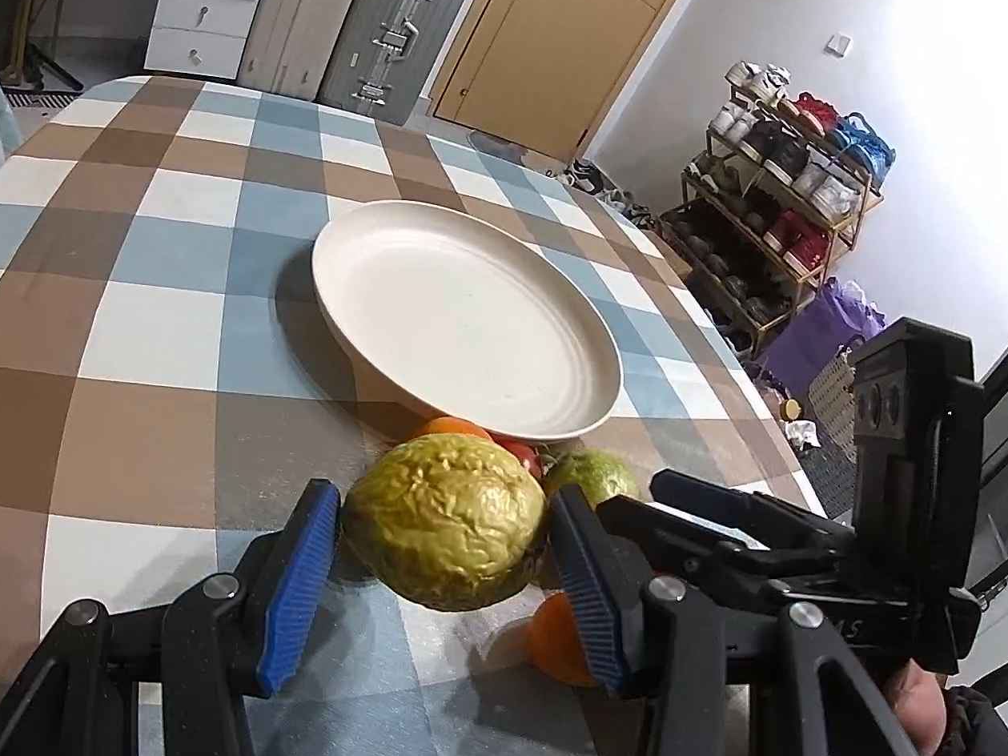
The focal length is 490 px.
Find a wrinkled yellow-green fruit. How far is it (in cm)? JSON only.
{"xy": [445, 517], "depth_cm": 10.2}
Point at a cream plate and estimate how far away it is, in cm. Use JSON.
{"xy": [471, 322], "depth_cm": 30.2}
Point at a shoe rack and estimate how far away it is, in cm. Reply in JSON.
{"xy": [845, 231], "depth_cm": 118.5}
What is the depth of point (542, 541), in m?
0.110
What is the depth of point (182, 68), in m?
1.269
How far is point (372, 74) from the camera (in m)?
1.472
